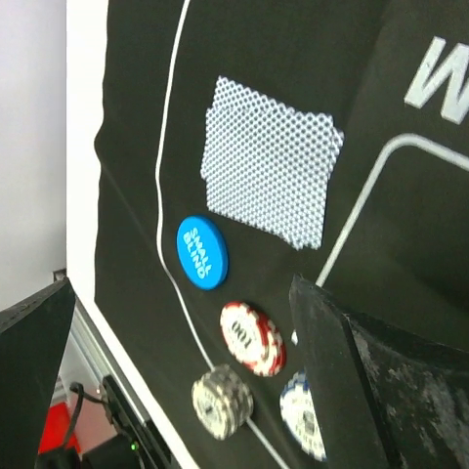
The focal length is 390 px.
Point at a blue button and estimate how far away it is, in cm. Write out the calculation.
Position in the image: (201, 249)
Edge pixels: (192, 216), (212, 288)
Size in the image = sqrt((212 - 192)^2 + (288 - 216)^2) = 75 px
Actual size ≈ 5.1 cm
Distance = focal length * actual size / size in the image = 390 * 5.1 / 75 = 26.5 cm
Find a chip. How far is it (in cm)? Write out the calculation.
Position in the image: (221, 398)
Edge pixels: (201, 378), (241, 424)
Size in the image = sqrt((241 - 201)^2 + (424 - 378)^2) = 61 px
Actual size ≈ 4.0 cm
Distance = focal length * actual size / size in the image = 390 * 4.0 / 61 = 25.6 cm
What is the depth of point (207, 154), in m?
0.239
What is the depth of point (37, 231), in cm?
54.6
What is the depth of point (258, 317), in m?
0.227
